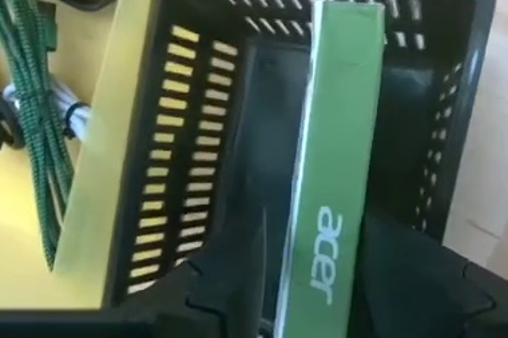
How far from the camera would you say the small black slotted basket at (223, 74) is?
19.3 cm.
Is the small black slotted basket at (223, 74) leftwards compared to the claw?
Yes.
